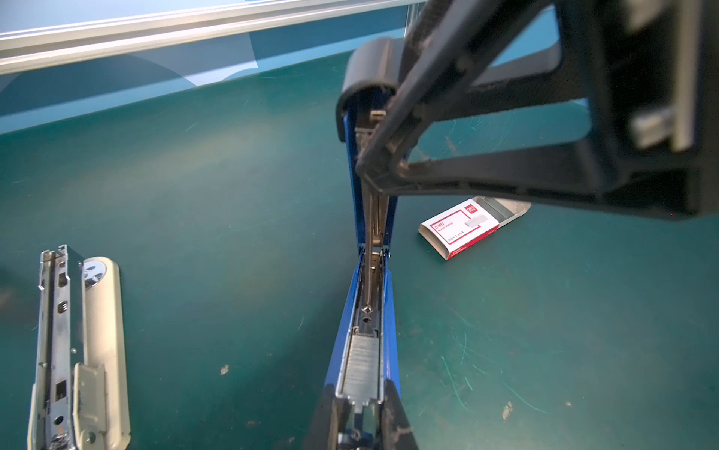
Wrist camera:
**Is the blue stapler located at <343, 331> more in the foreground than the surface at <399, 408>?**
No

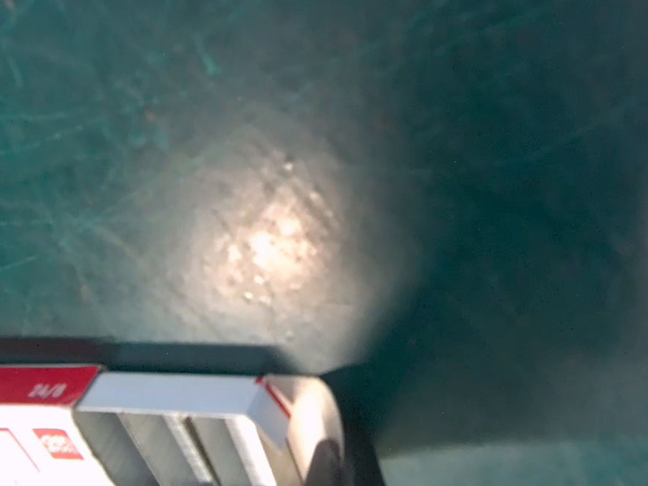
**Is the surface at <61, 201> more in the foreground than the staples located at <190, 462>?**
Yes

